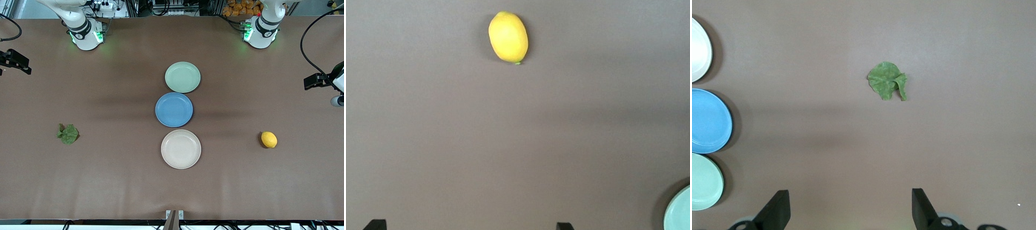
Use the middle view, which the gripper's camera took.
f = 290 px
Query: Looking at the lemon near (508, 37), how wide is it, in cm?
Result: My estimate is 6.4 centimeters.
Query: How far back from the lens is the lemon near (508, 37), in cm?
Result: It's 47.7 centimeters away.
